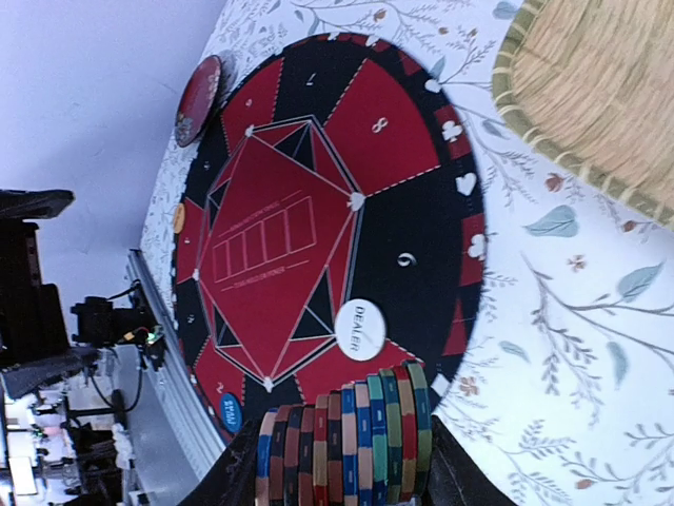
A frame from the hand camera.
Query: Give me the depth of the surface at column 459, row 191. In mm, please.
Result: Approximately 225 millimeters.
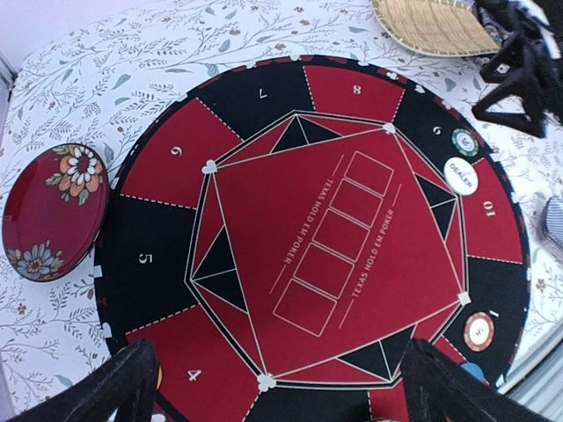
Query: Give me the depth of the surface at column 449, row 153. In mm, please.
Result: Approximately 311 millimeters.
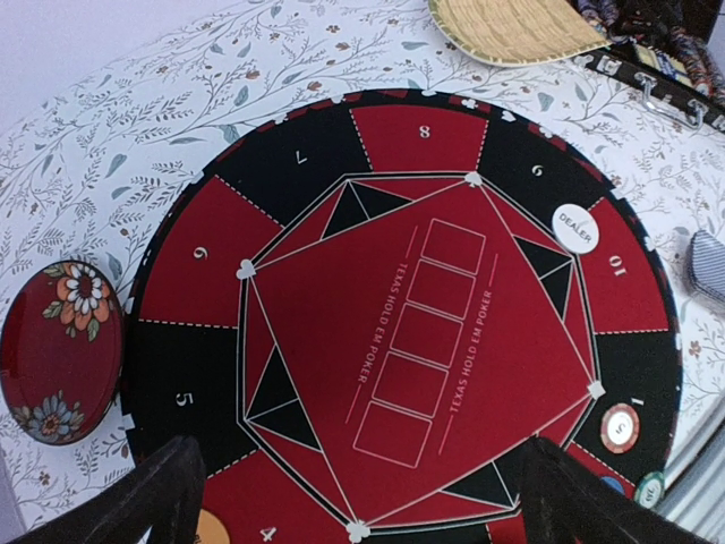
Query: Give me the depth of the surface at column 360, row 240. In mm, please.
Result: Approximately 296 millimeters.
